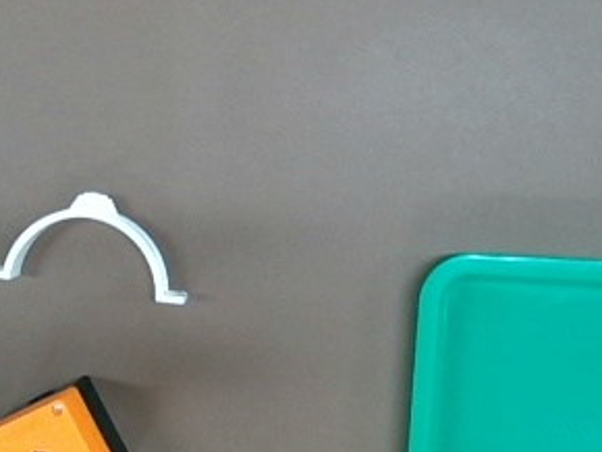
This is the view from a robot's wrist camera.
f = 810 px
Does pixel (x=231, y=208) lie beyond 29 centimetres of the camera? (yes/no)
Yes

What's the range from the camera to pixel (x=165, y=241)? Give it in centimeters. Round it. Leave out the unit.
60

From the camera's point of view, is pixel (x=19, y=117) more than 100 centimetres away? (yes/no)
No

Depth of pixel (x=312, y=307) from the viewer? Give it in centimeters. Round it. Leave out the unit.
60

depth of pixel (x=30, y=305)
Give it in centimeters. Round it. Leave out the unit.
61

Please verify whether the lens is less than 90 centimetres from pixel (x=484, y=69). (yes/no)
Yes

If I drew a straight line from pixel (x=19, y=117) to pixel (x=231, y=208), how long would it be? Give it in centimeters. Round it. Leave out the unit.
17

